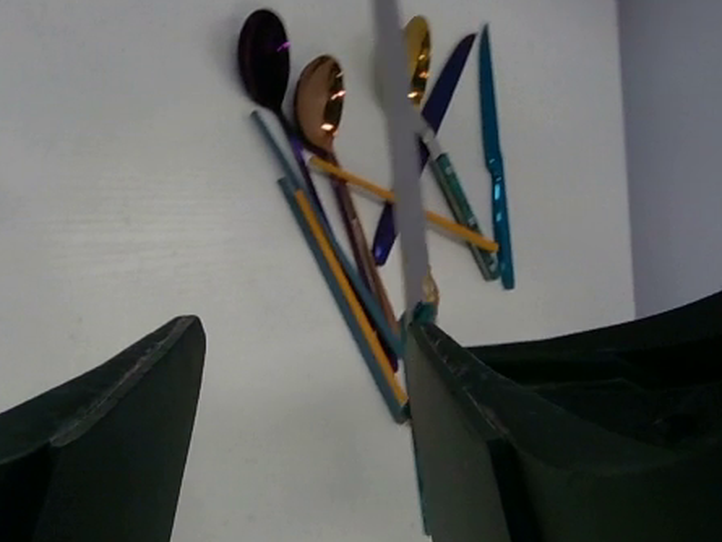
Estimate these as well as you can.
(1) Tallying items from right to left across the image, does the copper spoon near (322,96) get tallied before the teal table knife near (490,153)?
Solution: no
(2) A time-of-flight sensor at the camera times light round trips. Which gives the shorter round trip: the teal table knife near (490,153) or the purple spoon near (263,46)?
Solution: the purple spoon
(3) Going straight to the teal table knife near (490,153) from the purple spoon near (263,46), does the wrist move toward the image's right or left side?
Solution: right
(4) If a torch held at the camera lights two identical objects, which ends up lit more weakly, the purple spoon near (263,46) or the teal table knife near (490,153)?
Solution: the teal table knife
